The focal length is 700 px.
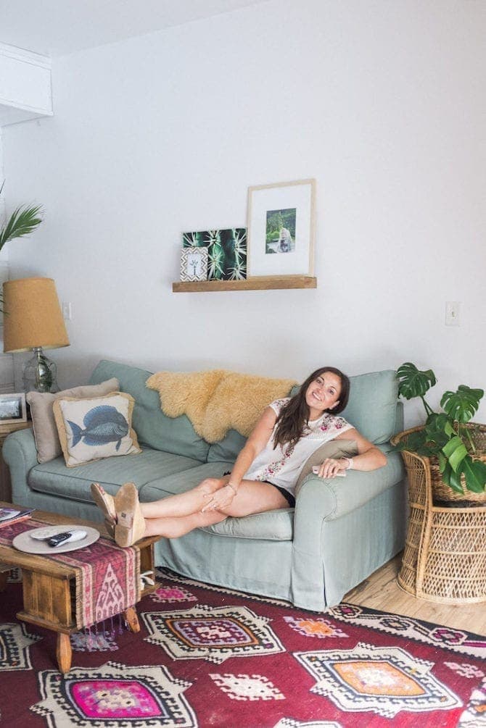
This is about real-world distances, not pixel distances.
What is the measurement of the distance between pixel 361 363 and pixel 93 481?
1.45 meters

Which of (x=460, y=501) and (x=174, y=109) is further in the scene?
(x=174, y=109)

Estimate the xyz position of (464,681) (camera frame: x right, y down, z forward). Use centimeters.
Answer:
(72, 103, 229)

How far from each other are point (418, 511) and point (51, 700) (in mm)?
1655

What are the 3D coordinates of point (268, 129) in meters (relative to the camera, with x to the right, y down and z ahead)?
(0.14, -1.26, 3.77)

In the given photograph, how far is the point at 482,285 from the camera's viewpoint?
318cm

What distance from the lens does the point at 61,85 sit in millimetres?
4617

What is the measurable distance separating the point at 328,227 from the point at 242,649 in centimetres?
209

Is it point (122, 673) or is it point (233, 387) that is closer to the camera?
point (122, 673)

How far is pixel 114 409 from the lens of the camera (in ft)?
12.2

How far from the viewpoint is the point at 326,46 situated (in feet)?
11.6

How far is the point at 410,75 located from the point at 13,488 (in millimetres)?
2859

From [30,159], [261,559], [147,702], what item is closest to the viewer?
[147,702]

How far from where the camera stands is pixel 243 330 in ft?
13.0

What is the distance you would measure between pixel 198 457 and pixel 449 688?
5.83 ft

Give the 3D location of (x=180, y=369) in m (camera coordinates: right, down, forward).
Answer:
(-0.38, 0.03, 4.26)

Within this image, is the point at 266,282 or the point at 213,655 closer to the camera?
the point at 213,655

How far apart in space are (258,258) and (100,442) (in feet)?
4.22

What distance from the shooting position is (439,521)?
2957 mm

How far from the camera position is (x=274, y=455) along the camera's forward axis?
3170 mm

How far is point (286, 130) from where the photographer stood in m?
3.71

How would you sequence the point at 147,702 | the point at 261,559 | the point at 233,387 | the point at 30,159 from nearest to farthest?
the point at 147,702 < the point at 261,559 < the point at 233,387 < the point at 30,159

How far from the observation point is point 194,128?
4.07m
